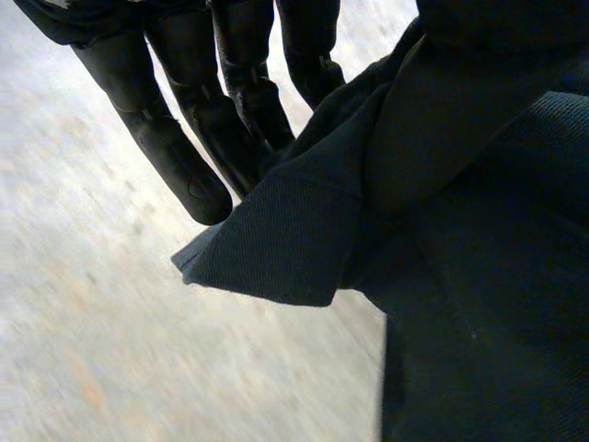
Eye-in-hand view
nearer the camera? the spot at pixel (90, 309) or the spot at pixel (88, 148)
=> spot at pixel (90, 309)
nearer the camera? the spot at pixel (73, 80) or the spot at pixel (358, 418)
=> spot at pixel (358, 418)
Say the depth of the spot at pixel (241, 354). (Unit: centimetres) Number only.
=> 50.7
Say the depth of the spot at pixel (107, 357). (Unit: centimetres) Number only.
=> 50.5
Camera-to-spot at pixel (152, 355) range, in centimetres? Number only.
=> 50.6
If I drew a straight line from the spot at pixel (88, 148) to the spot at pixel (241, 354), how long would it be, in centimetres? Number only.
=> 45.9
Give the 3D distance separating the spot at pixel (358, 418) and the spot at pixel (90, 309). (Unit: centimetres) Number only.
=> 41.3
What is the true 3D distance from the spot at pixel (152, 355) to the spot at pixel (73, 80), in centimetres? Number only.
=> 56.3
